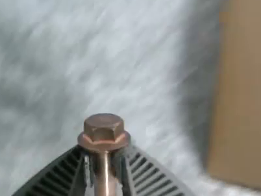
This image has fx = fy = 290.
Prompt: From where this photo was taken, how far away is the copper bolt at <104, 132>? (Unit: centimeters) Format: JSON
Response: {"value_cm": 11.3}

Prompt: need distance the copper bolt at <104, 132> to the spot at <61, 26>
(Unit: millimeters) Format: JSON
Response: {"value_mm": 74}

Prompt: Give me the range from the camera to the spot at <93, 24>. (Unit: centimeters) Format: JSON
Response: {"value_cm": 16.4}

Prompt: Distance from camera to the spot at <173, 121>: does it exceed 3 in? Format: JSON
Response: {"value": true}

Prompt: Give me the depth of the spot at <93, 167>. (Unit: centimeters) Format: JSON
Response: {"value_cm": 11.5}

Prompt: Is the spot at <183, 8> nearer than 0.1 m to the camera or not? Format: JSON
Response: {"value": false}

